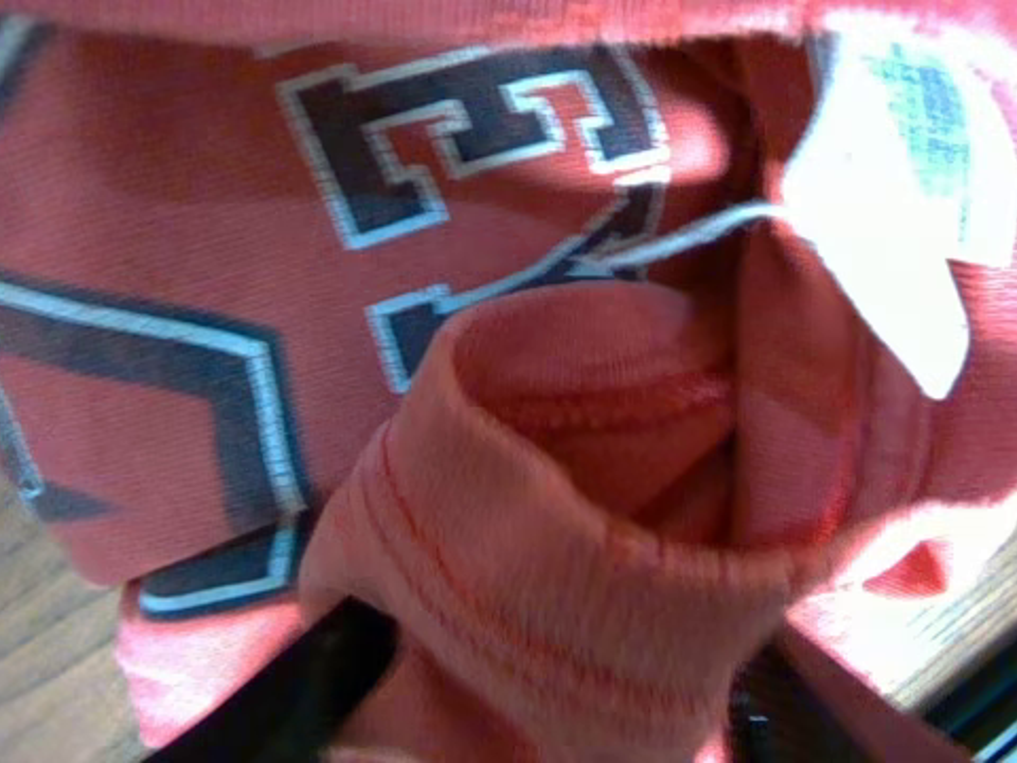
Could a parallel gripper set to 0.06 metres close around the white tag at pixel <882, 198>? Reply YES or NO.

YES

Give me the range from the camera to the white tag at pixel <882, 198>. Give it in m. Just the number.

0.080

